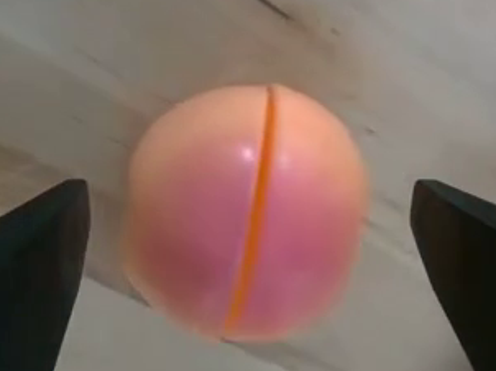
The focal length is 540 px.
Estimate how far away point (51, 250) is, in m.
0.086
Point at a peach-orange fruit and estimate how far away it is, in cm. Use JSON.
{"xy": [247, 212], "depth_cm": 10.2}
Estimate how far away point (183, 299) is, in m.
0.106
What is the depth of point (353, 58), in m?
0.139
